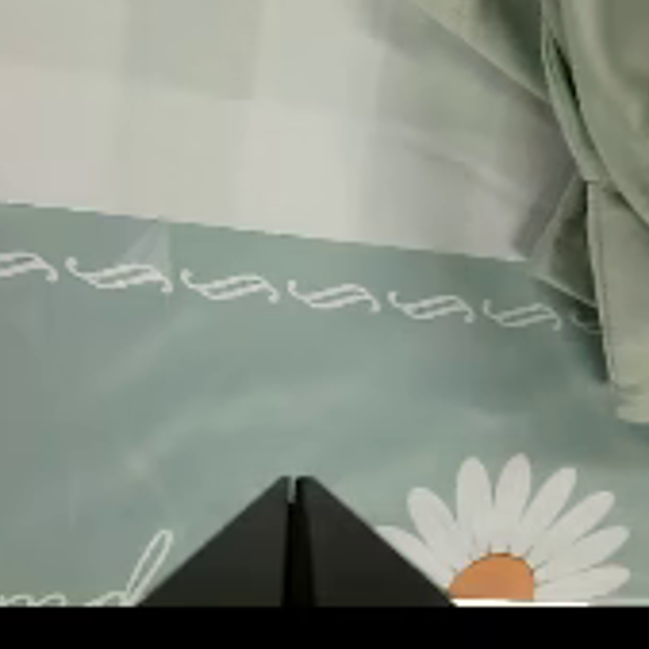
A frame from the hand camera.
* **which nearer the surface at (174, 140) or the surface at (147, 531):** The surface at (174, 140).
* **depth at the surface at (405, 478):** 335 mm.
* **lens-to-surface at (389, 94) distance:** 288 mm.
